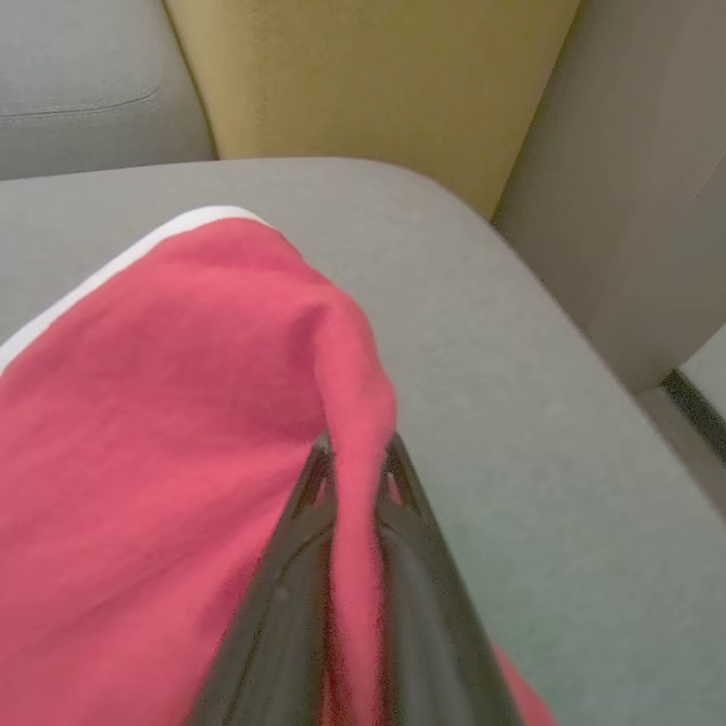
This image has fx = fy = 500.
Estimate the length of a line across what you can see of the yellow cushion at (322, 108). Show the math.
True size: about 31.2 cm
Endpoints: (206, 108), (534, 108)
Size in pixels = 534 - 206 = 328 px
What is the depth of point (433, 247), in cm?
29.0
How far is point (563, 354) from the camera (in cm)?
25.1
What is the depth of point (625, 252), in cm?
48.2
